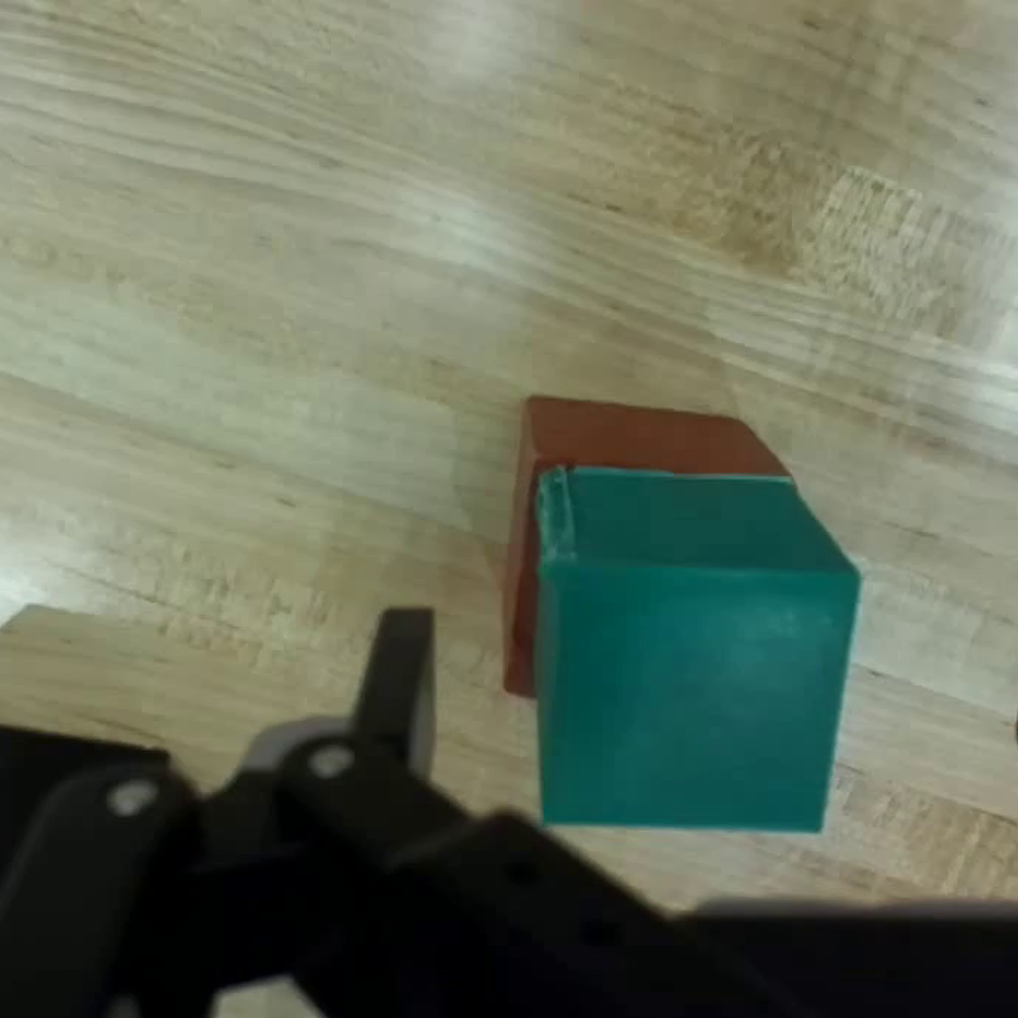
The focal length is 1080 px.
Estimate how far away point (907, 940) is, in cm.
9.1
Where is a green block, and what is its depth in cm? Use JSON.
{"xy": [695, 696], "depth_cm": 15.7}
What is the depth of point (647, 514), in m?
0.171
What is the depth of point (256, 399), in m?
0.242
